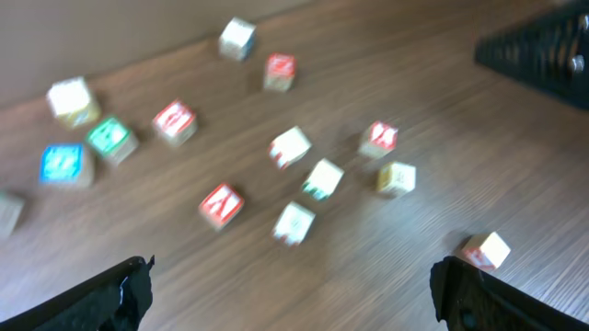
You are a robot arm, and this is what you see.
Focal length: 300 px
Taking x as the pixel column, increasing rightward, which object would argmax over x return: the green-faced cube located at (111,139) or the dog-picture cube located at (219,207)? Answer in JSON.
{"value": "the dog-picture cube"}
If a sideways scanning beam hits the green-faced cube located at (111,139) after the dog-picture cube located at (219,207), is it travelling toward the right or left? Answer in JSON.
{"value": "left"}
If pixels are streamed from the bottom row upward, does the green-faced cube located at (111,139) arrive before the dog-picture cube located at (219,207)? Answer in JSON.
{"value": "no"}
